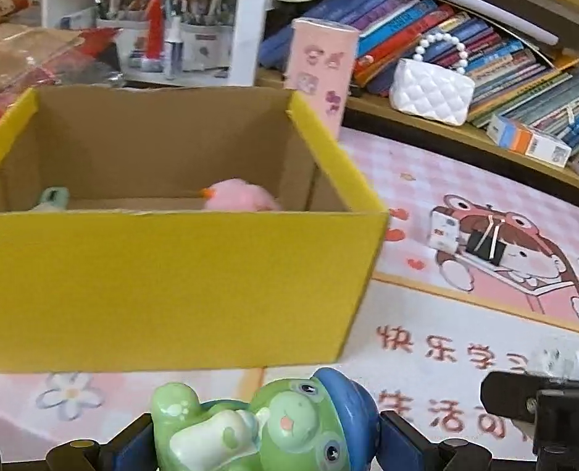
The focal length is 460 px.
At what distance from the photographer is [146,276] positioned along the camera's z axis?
0.738 ft

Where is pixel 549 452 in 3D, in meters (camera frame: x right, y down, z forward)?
(0.058, 0.045, 0.081)

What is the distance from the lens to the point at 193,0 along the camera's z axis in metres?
0.829

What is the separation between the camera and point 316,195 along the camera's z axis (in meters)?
0.339

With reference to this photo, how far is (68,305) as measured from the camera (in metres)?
0.225

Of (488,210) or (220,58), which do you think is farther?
(220,58)

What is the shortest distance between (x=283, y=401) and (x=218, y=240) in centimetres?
11.0

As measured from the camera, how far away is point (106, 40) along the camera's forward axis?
0.704 m

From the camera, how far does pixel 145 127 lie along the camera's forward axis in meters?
0.391

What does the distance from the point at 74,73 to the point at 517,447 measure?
0.699 m

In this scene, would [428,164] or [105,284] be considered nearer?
[105,284]

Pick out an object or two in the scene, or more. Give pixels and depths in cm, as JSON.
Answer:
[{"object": "blue cap", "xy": [350, 420], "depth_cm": 12.5}, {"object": "pink toy", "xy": [242, 195], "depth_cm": 37.1}, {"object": "yellow cardboard box", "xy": [158, 290], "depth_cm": 23.2}]

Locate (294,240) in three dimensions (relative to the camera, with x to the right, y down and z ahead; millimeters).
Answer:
(3, 2, 233)

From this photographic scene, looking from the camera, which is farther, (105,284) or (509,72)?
(509,72)

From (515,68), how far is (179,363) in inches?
28.27

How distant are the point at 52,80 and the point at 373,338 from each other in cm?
56.8

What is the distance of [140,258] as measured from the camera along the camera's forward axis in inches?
8.58

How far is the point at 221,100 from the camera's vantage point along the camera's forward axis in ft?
1.296
